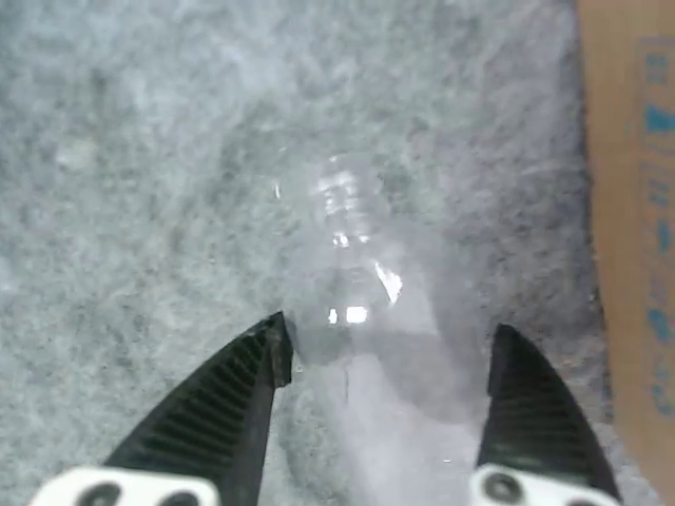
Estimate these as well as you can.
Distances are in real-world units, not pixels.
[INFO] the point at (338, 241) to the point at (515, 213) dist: 4.8 cm
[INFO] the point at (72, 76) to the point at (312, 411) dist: 11.0 cm
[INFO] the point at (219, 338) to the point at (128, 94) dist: 6.8 cm
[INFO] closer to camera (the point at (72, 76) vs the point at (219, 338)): the point at (72, 76)
